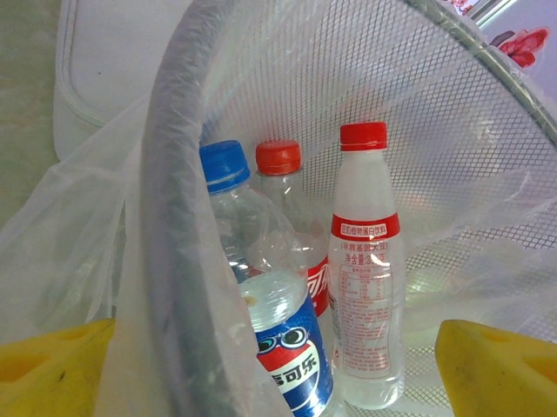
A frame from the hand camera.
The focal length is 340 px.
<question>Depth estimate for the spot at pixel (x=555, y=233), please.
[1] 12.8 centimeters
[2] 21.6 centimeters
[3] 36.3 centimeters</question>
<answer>2</answer>
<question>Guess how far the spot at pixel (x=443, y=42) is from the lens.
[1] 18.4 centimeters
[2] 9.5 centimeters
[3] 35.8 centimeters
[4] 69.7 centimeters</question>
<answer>1</answer>
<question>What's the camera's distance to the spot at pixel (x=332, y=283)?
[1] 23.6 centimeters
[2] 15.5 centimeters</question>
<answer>1</answer>
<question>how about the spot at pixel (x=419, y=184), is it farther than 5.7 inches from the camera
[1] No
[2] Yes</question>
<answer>2</answer>
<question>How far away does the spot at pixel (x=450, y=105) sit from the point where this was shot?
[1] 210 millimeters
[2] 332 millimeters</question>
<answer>1</answer>
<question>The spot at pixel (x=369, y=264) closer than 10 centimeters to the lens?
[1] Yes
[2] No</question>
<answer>2</answer>
